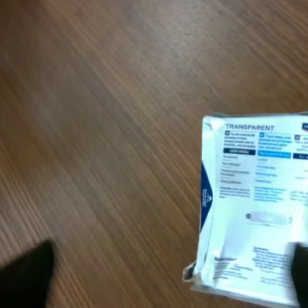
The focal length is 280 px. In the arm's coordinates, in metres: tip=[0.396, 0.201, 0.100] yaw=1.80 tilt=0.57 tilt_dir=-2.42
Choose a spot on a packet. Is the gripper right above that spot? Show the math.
Packet: at (264, 205)
Going straight down, the gripper lands at: (212, 215)
Gap right in the image ≈ 0.033 m
Gap up in the image ≈ 0.009 m
Image right, in the arm's axes = (cos(yaw), sin(yaw)) = (cos(1.80), sin(1.80)) = (-0.227, 0.974)
Image up, in the arm's axes = (-sin(yaw), cos(yaw)) = (-0.974, -0.227)
Move = gap right * image right + gap up * image up = 0.033 * (-0.227, 0.974) + 0.009 * (-0.974, -0.227) = (-0.016, 0.030) m
Goal = tip + move = (0.396, 0.201) + (-0.016, 0.030) = (0.380, 0.231) m
Distance to move = sqrt((-0.016)^2 + 0.030^2) = 0.034 m
Lined up (within 0.02 m)? 0.034 >= 0.02, so no
